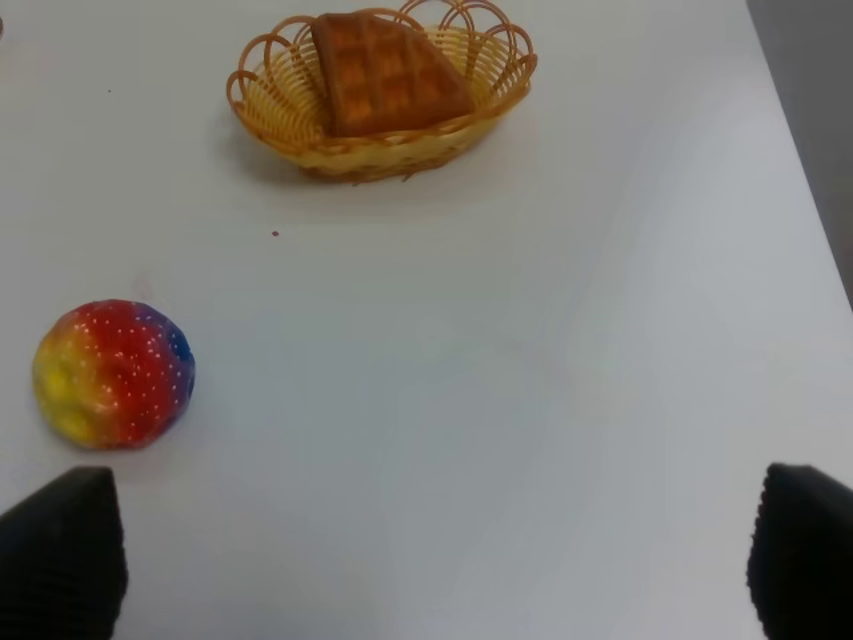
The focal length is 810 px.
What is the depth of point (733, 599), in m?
0.333
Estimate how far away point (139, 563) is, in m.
0.338
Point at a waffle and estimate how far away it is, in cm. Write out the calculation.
Position in the image: (389, 79)
Endpoints: (326, 81), (444, 56)
Span in pixels = sqrt((444 - 326)^2 + (81 - 56)^2) = 121 px
Actual span: about 6.7 cm
Distance from the camera = focal length * actual span / span in pixels = 810 * 6.7 / 121 = 44.9 cm
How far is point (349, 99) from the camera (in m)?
0.439
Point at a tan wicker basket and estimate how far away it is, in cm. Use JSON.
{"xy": [283, 106], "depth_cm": 47.6}
